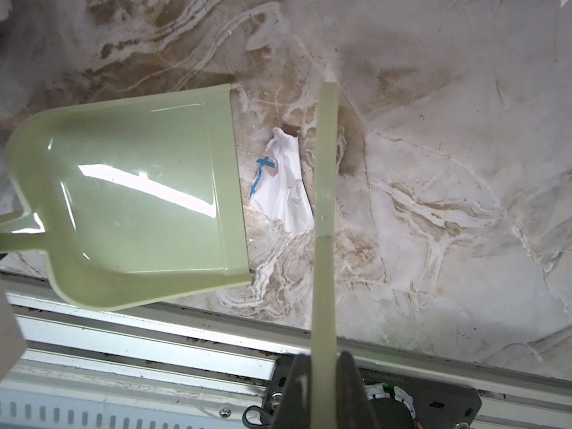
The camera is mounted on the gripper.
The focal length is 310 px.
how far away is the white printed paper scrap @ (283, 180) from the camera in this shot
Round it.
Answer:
22 cm.
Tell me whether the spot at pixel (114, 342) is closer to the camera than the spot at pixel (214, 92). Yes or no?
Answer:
No.
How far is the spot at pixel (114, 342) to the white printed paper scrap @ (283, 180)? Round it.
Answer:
19 cm.
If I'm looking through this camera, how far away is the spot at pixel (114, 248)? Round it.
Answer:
24 cm.
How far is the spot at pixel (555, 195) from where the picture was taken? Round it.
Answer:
21 cm.
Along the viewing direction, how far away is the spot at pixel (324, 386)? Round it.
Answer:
8 cm.
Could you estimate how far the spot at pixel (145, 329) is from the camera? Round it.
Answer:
27 cm.
